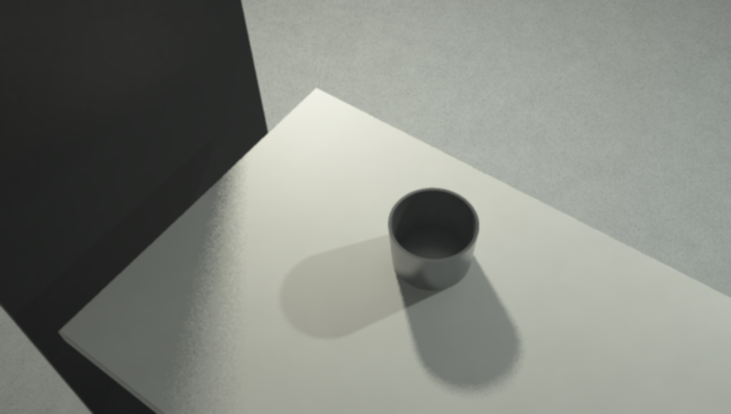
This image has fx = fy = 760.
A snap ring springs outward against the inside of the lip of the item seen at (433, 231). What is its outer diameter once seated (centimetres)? 11.5
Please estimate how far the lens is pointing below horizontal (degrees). 53
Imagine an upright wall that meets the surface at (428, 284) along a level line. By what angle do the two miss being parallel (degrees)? 4
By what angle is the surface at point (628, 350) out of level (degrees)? 0
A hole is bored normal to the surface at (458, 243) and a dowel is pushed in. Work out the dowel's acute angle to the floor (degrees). 89
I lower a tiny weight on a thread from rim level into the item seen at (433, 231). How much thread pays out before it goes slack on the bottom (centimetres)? 7.6
